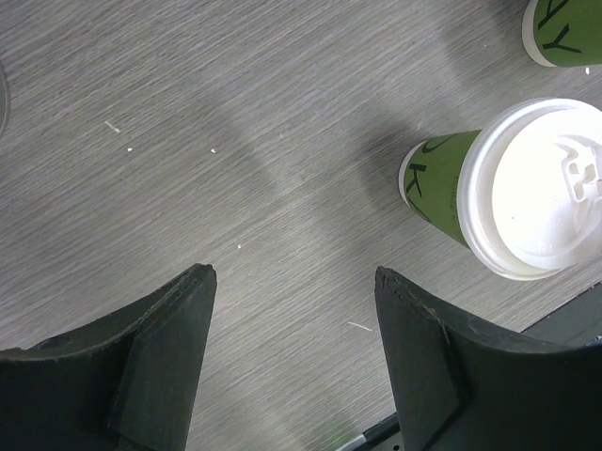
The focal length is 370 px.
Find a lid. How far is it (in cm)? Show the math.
Location: (546, 196)
Edges: (546, 114), (546, 269)
Apparent size = 269 - 114 = 155 px
True size ≈ 7.6 cm
Distance from the camera = focal length * true size / apparent size = 370 * 7.6 / 155 = 18.1 cm
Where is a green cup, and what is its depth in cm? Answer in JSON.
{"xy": [561, 28], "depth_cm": 24.4}
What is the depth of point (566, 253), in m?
0.185
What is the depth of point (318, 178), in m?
0.279
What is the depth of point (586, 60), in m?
0.251
